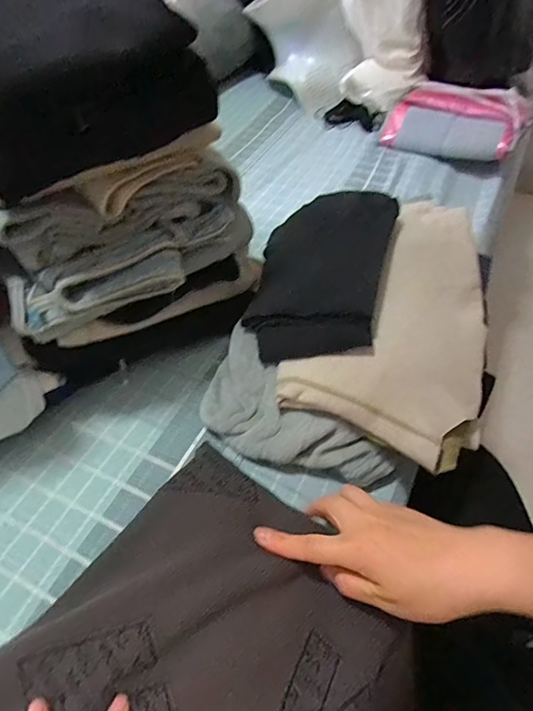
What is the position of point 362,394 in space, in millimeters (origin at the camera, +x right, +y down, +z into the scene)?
(95, 38, 434)

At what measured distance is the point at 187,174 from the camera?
1.515ft

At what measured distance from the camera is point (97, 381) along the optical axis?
0.525m

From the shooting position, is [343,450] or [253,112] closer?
[343,450]

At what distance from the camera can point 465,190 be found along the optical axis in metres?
0.846

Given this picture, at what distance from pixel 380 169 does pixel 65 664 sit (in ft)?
2.874

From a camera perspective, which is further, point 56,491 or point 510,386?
point 510,386

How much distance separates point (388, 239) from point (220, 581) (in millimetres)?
402

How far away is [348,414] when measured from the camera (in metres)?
0.434

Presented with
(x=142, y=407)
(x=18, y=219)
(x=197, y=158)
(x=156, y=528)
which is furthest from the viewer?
(x=142, y=407)

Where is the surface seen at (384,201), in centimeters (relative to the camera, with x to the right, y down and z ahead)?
(14.9, -19.5, 56.0)

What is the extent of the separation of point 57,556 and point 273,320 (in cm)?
30.4

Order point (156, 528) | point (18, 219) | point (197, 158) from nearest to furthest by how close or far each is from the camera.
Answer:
point (156, 528)
point (18, 219)
point (197, 158)

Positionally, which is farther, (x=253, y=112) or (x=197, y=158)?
(x=253, y=112)

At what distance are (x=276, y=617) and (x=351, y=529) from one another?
84 mm

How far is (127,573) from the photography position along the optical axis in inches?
12.86

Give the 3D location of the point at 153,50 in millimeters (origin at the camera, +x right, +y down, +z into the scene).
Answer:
(-96, -259, 376)

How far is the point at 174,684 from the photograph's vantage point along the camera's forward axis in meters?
0.295

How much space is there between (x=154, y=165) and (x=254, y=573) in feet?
1.261

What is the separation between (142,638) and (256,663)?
81mm

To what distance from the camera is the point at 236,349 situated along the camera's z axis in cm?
49.6

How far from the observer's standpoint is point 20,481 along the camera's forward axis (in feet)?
1.463

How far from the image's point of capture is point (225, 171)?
1.581 feet
